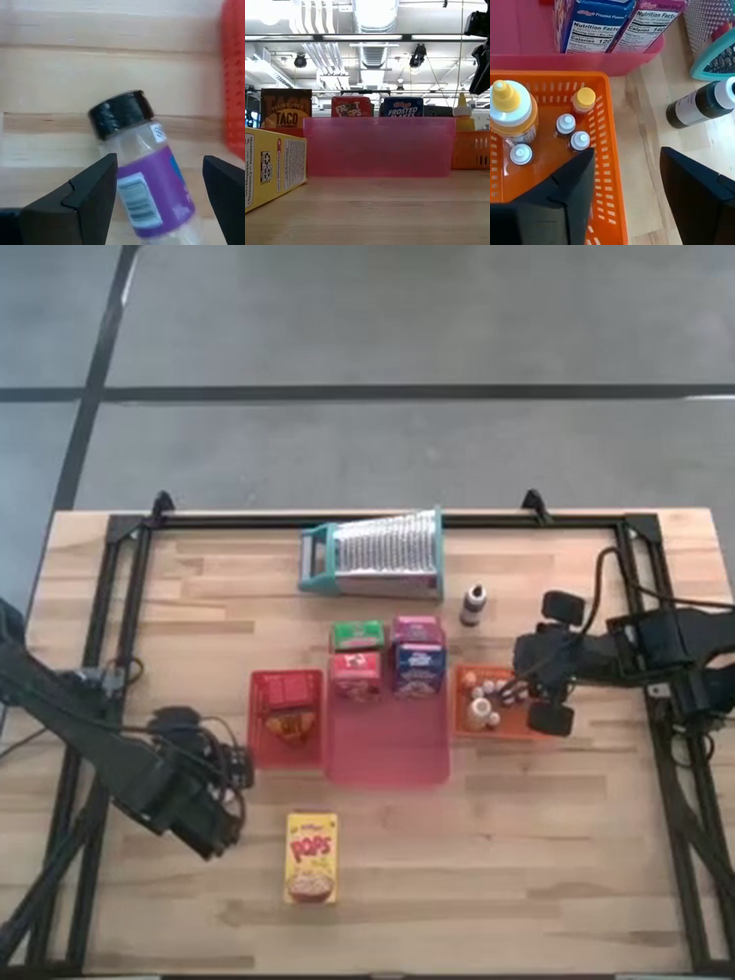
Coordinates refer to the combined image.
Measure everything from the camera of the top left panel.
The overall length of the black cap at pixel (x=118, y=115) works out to 4 cm.
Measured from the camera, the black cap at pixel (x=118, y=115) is 14 cm away.
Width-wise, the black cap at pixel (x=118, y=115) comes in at 2 cm.
